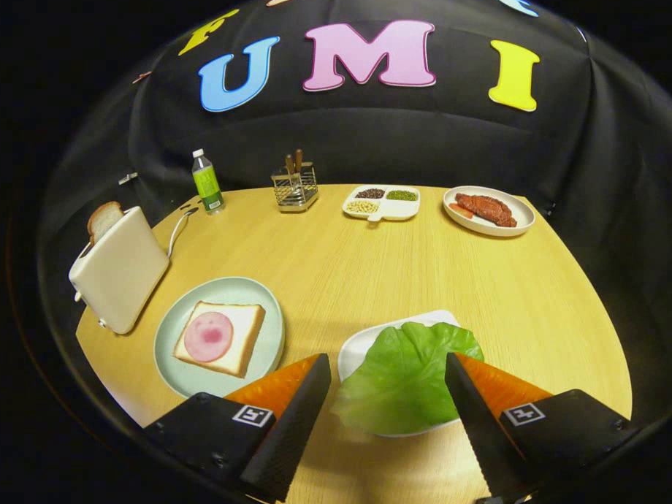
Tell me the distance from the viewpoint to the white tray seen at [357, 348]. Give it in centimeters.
~23.5 cm.
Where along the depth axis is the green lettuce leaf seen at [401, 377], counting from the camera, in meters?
~0.162 m.
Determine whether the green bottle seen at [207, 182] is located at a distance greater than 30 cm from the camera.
Yes.
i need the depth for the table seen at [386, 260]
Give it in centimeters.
~36.7 cm.
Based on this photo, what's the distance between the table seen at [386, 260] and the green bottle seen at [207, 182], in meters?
~0.563 m.
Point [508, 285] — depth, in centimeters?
~27.6 cm.
